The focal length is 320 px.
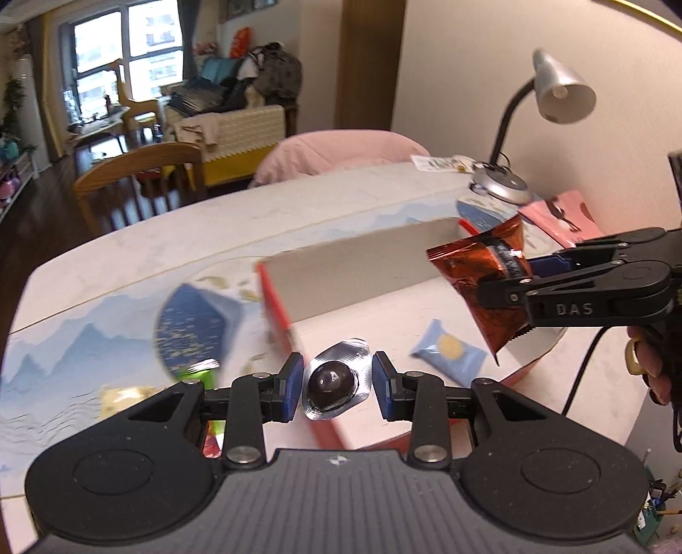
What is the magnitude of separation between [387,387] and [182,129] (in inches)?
76.60

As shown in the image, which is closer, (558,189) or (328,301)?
(328,301)

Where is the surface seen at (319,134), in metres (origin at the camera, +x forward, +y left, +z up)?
(0.841, 0.052, 0.425)

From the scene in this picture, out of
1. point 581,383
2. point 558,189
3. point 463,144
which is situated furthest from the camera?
point 463,144

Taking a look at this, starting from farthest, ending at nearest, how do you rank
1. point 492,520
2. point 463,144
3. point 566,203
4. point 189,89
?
point 189,89 → point 463,144 → point 566,203 → point 492,520

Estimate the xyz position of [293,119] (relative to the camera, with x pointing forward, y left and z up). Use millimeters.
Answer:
(1933, 299, 1105)

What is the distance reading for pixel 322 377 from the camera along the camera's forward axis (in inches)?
5.79

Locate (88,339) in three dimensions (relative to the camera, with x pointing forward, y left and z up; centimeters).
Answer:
(34.3, 35.1, -7.8)

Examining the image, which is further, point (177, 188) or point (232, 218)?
point (177, 188)

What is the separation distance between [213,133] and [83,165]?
2457 mm

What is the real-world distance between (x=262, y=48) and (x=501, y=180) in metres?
1.949

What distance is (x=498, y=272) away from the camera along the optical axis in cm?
20.9

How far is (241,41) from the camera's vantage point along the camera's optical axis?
7.396 feet

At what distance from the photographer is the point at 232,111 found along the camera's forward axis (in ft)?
5.776

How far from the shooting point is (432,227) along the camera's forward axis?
0.399 metres

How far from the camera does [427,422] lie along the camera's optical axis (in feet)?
0.239

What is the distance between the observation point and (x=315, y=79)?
1.862 m

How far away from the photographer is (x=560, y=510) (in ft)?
0.115

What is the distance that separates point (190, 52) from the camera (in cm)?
325.0

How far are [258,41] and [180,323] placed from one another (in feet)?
9.177

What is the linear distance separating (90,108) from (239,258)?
4717 mm

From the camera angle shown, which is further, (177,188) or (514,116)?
(177,188)

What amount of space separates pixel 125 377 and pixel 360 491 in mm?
381
